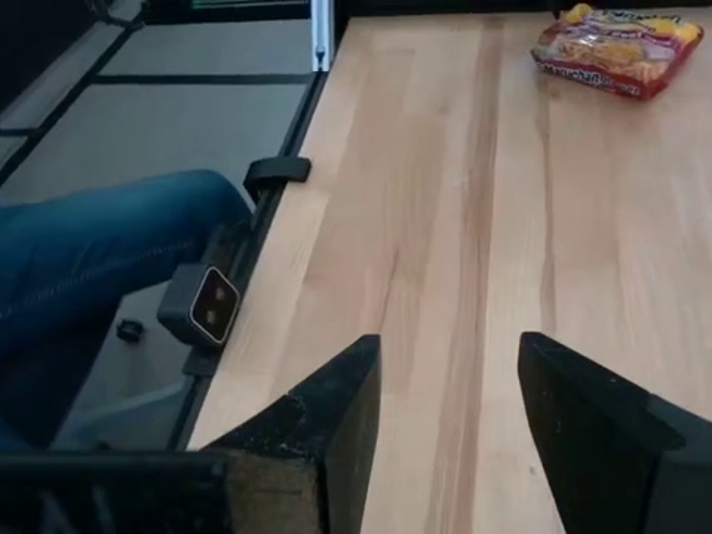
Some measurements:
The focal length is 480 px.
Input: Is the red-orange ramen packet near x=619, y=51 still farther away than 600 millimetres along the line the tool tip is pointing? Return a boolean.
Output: False
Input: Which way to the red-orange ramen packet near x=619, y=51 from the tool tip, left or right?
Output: Right.
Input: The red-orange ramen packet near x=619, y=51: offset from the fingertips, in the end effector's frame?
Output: Right by 185 millimetres, up by 89 millimetres, forward by 381 millimetres.
